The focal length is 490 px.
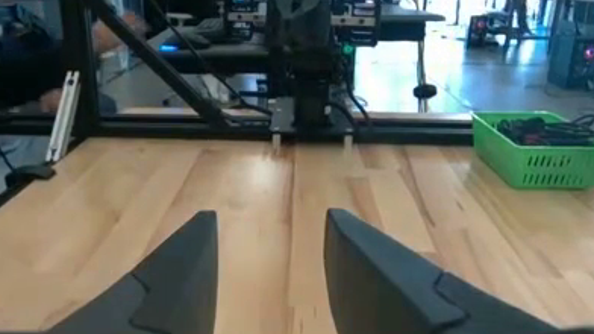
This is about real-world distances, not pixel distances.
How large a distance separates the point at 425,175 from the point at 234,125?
29.2 centimetres

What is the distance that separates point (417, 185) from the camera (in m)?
0.624

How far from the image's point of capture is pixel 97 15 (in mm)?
699

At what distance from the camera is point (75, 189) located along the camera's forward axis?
1.915ft

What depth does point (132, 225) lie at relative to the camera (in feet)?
1.654

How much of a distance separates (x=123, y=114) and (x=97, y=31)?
0.147 meters

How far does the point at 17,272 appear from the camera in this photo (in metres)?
0.415

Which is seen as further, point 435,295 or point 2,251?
point 2,251

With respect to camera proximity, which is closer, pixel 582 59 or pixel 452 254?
pixel 452 254

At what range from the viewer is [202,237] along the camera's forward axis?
87 mm

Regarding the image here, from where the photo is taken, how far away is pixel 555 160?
604mm

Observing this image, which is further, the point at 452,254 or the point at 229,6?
the point at 229,6

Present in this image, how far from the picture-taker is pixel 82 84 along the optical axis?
73.5 centimetres

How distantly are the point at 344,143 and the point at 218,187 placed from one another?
0.238m

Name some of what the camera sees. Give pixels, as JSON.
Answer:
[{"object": "black cables", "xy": [535, 131]}]

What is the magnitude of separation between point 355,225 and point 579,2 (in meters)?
5.154

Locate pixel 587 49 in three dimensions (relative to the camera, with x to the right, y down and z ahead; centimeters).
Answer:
(242.9, -100.1, 448.5)

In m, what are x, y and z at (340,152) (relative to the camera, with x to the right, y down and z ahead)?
(0.059, -0.021, 0.726)
